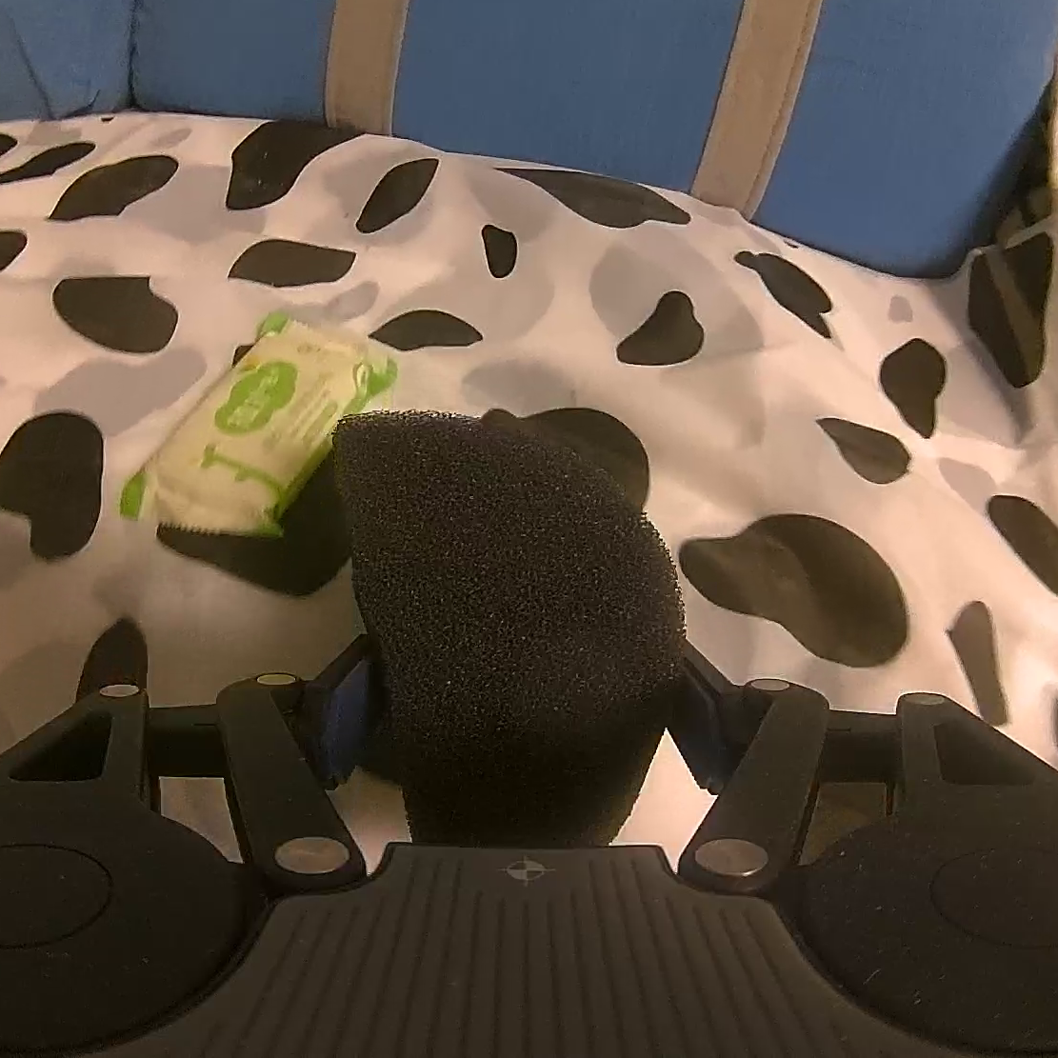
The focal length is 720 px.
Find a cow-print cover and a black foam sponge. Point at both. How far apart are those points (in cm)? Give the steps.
Cow-print cover: at (821, 392), depth: about 27.8 cm
Black foam sponge: at (507, 583), depth: about 12.0 cm
Gap in the image plane: about 13.8 cm
Depth gap = 27.8 - 12.0 = 15.8 cm
Straight-line distance = sqrt(gap in the image plane^2 + depth gap^2) = sqrt(13.8^2 + 15.8^2) = 21.0 cm
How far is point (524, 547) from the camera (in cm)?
12.6
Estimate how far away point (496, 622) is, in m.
0.115
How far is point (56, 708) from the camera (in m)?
0.179
